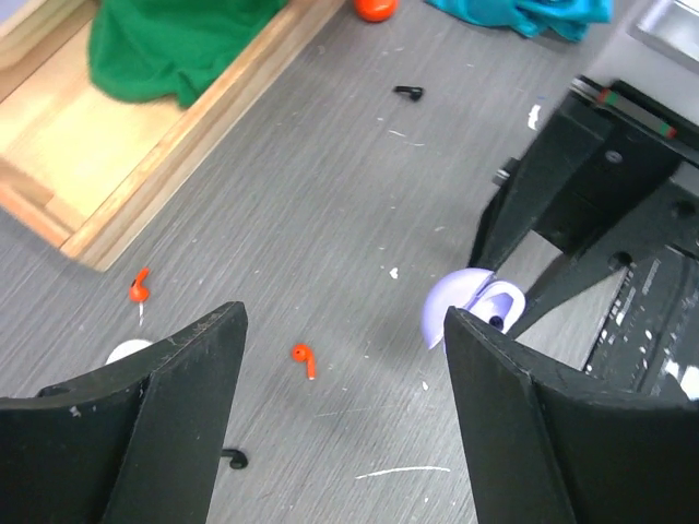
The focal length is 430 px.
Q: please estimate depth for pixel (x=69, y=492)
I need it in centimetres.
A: About 6.0 cm.
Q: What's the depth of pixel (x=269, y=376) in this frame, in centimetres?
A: 38.2 cm, roughly.
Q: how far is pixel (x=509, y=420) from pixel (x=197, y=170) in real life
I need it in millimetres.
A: The distance is about 417 mm.
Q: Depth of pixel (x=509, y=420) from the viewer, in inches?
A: Around 3.5 in.
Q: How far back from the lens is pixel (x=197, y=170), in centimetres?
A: 43.8 cm, roughly.
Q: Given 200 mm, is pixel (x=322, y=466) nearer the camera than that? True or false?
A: false
